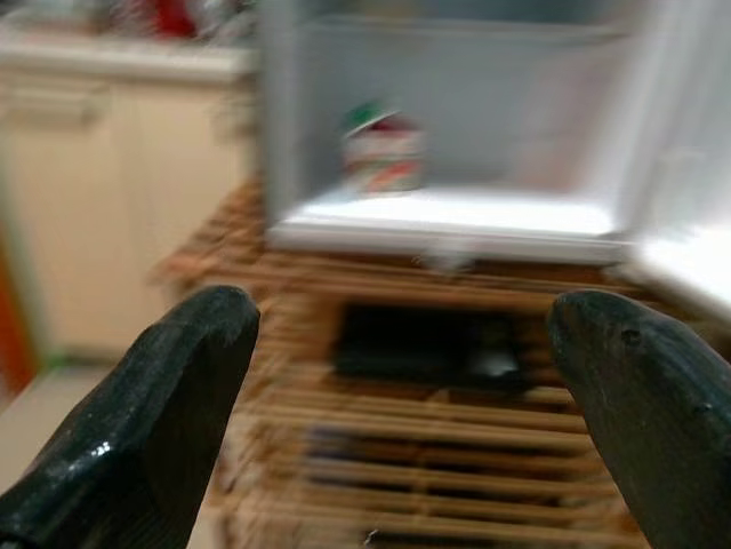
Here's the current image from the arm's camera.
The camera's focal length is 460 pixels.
Query: camera to the carton seen at (384, 148) distance pls
Give it in millimetres. Format: JSON
Result: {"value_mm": 505}
Query: From this vantage point, how far off is the spot at pixel (585, 183)? Give it in millimetres. Format: JSON
Result: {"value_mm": 528}
Query: Checking: how far is the spot at pixel (660, 69) from my camera right now? Give it in millimetres. Format: JSON
Result: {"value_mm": 407}
Query: Say the depth of the spot at pixel (166, 182). Give it in millimetres. Format: JSON
Result: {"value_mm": 917}
Query: Between the carton seen at (384, 148) and the spot at pixel (597, 262), how far is it? Give it in millimetres. Format: JSON
Result: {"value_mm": 253}
